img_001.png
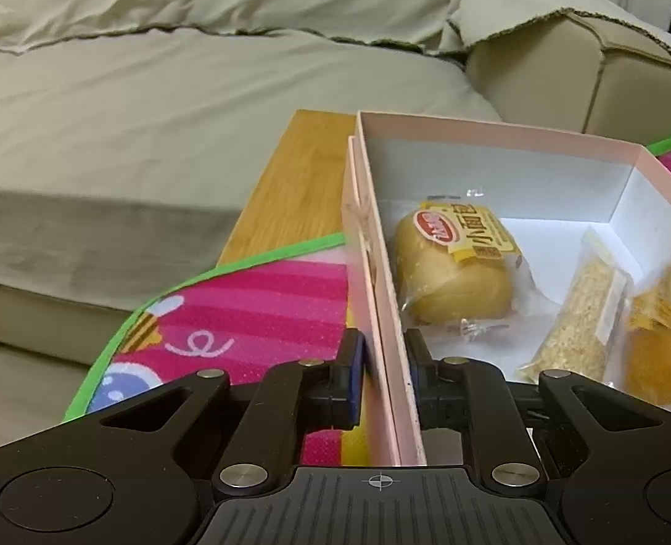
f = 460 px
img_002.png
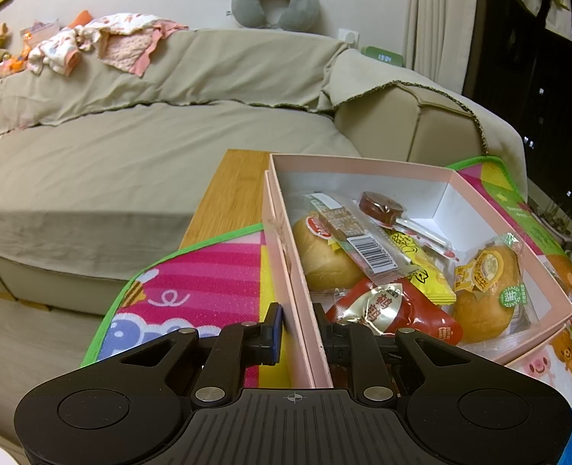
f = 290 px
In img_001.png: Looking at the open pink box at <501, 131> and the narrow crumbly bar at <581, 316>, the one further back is the open pink box.
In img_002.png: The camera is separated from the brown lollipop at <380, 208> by 0.221 metres.
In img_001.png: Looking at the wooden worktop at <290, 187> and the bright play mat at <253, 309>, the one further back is the wooden worktop.
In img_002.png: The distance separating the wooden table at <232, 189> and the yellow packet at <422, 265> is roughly 0.226 metres.
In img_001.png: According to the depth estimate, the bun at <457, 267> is 0.193 metres from the camera.
